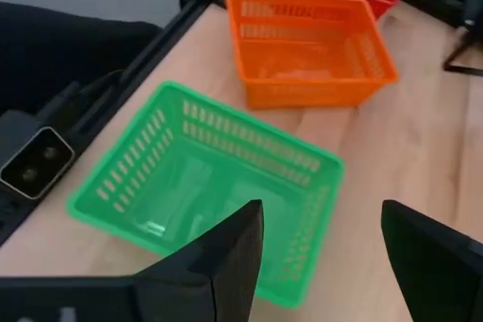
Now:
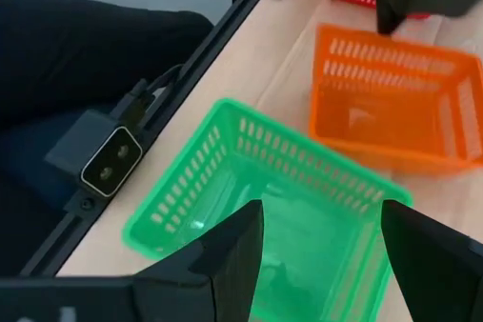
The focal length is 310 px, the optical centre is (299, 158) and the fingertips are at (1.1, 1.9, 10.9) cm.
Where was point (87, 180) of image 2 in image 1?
[6, 181]
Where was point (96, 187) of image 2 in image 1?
[18, 188]
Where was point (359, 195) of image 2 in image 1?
[299, 167]
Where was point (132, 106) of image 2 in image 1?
[63, 108]
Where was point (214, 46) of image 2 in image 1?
[161, 48]
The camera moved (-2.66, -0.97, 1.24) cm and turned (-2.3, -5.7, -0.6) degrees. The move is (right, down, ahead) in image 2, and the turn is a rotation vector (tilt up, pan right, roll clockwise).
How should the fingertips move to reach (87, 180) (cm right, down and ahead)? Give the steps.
In image 1: (6, 181)
Lens distortion: small
With the camera's turn undone = (6, 181) rotated by (2.3, 5.7, 0.6) degrees = (60, 164)
Disparity in x = 60 - 87 = -27 px
Pixels from centre = 60 - 299 = -239 px
Depth = (focal length × move right - pixels from centre × move ahead) / disparity = (310 × (-2.66) - (-239) × 1.24) / (-27) = (-824.6 - (-296.36)) / (-27) = -528.24 / (-27) = 19.6 cm
Right of the camera ≈ -13.6 cm
Down from the camera ≈ 1.4 cm
Offset = (right, down, depth) - fingertips = (-13.6, 1.4, 19.6) - (1.1, 1.9, 10.9) = (-14.7, -0.5, 8.7) cm
Between the fingers? no
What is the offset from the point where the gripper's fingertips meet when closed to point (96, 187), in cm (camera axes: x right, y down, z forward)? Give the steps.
In image 1: (18, 188)
Lens distortion: small
With the camera's turn undone = (18, 188) rotated by (2.3, 5.7, 0.6) degrees = (70, 171)
Disparity in x = 70 - 96 = -26 px
Pixels from centre = 70 - 299 = -229 px
Depth = (focal length × move right - pixels from centre × move ahead) / disparity = (310 × (-2.66) - (-229) × 1.24) / (-26) = (-824.6 - (-283.96)) / (-26) = -540.64 / (-26) = 20.8 cm
Right of the camera ≈ -13.8 cm
Down from the camera ≈ 2.0 cm
Offset = (right, down, depth) - fingertips = (-13.8, 2.0, 20.8) - (1.1, 1.9, 10.9) = (-14.9, 0.1, 9.9) cm
Between the fingers? no
